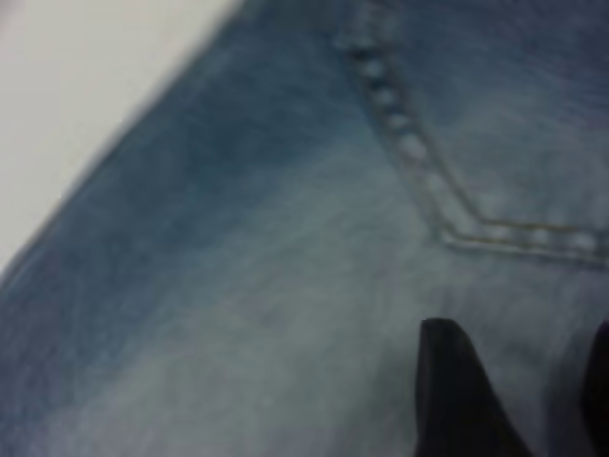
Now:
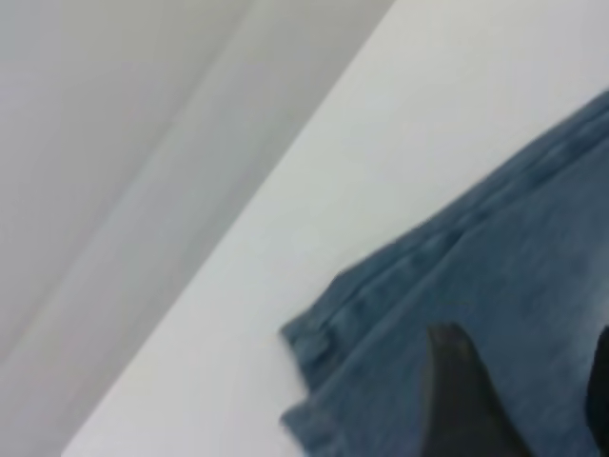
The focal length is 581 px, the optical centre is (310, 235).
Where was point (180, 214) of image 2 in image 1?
out of view
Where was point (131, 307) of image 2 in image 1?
out of view
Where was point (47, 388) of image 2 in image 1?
out of view
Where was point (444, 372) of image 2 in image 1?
on the gripper
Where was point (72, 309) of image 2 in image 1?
out of view
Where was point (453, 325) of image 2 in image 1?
on the gripper
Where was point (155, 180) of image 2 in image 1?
out of view
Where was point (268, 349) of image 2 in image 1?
out of view
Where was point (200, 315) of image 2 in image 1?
out of view
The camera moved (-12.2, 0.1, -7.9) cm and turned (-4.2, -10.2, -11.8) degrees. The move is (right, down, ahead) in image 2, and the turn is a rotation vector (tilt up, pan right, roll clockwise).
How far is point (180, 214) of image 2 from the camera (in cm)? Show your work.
Match in image 1: out of view, so can't triangulate
Depth: about 36.5 cm
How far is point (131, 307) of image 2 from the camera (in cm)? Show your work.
Match in image 1: out of view, so can't triangulate
Depth: about 36.7 cm
